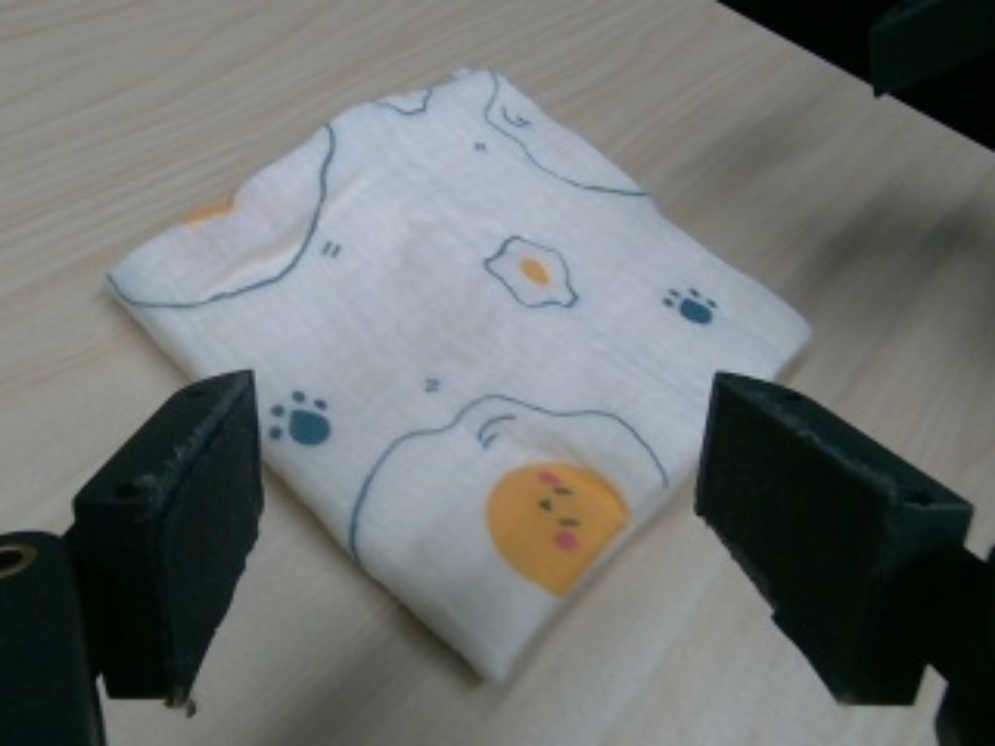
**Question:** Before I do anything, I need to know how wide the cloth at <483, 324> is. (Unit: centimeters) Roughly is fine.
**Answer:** ~14 cm

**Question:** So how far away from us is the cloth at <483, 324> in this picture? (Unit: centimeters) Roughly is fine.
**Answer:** ~18 cm

